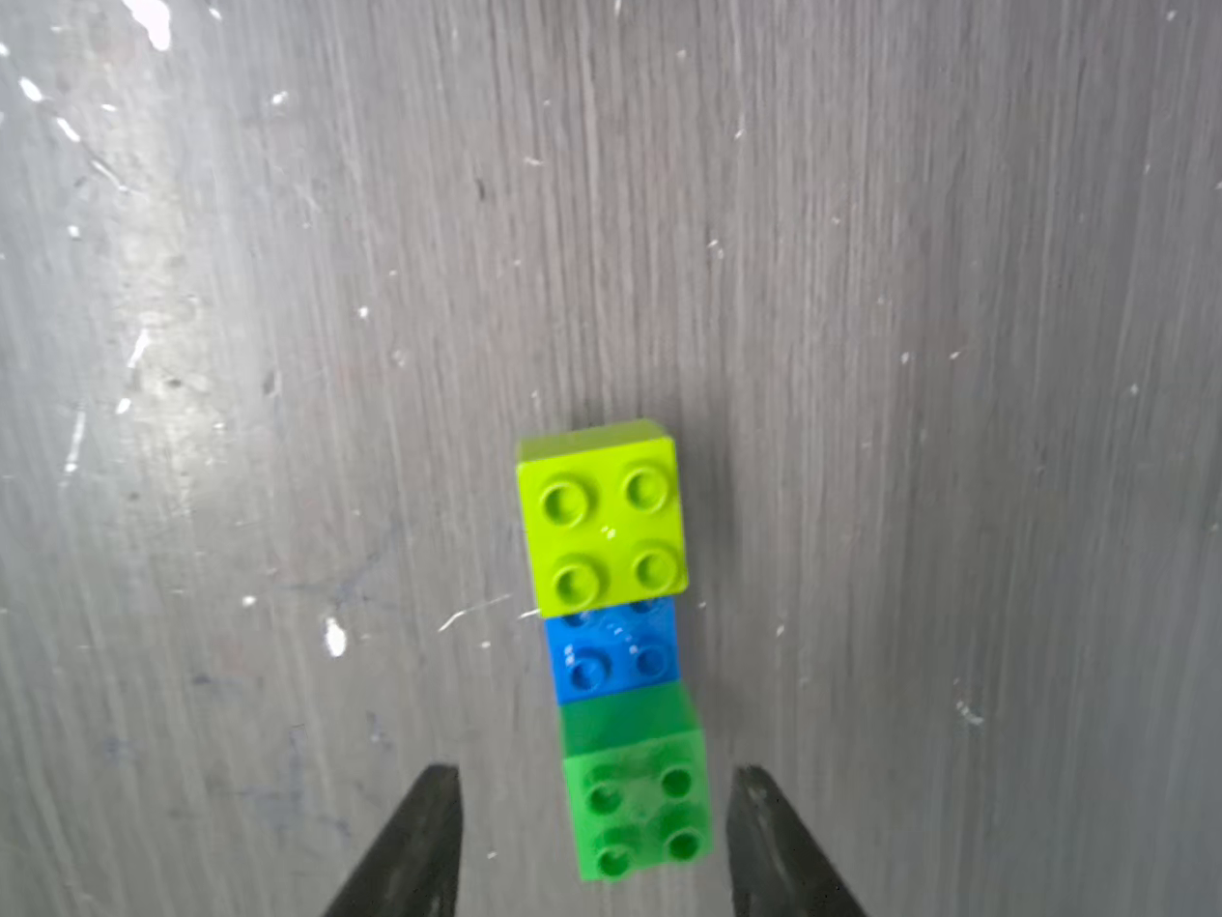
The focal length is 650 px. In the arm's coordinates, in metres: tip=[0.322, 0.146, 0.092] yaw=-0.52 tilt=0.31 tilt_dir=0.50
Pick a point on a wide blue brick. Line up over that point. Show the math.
Wide blue brick: pixel (615, 653)
Going straight down, the gripper lands at: (578, 610)
Offset right in the image ≈ 0.009 m
Offset up in the image ≈ -0.011 m
Image right, in the arm's axes = (cos(yaw), sin(yaw)) = (cos(-0.52), sin(-0.52)) = (0.868, -0.497)
Image up, in the arm's axes = (-sin(yaw), cos(yaw)) = (0.497, 0.868)
Move = offset right × image right + offset up × image up = 0.009 × (0.868, -0.497) + (-0.011) × (0.497, 0.868) = (0.002, -0.014) m
Goal = tip + move = (0.322, 0.146) + (0.002, -0.014) = (0.324, 0.132) m
Length of the move = √(0.002² + (-0.014)²) = 0.014 m
Lined up to begin with (within 0.02 m)? 0.014 < 0.02, so yes
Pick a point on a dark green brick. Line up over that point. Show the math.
Dark green brick: pixel (639, 807)
Going straight down, the gripper lands at: (578, 610)
Offset right in the image ≈ 0.012 m
Offset up in the image ≈ -0.037 m
Image right, in the arm's axes = (cos(yaw), sin(yaw)) = (cos(-0.52), sin(-0.52)) = (0.868, -0.497)
Image up, in the arm's axes = (-sin(yaw), cos(yaw)) = (0.497, 0.868)
Move = offset right × image right + offset up × image up = 0.012 × (0.868, -0.497) + (-0.037) × (0.497, 0.868) = (-0.008, -0.038) m
Goal = tip + move = (0.322, 0.146) + (-0.008, -0.038) = (0.314, 0.108) m
Length of the move = √((-0.008)² + (-0.038)²) = 0.039 m
Lined up to begin with (within 0.02 m)? 0.039 ≥ 0.02, so no
